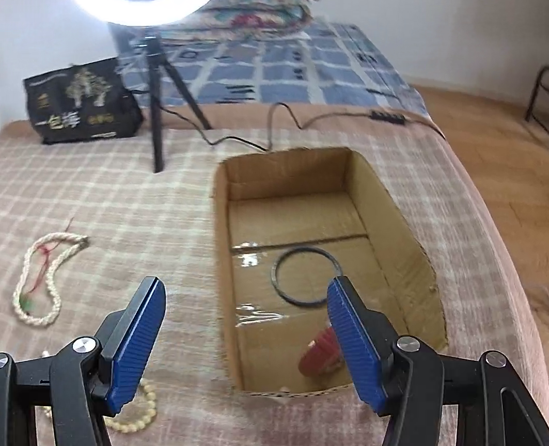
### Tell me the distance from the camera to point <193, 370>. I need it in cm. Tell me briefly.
Estimated at 24.9 cm.

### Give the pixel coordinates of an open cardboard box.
<397, 220>

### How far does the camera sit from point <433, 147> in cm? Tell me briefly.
About 47.6 cm.

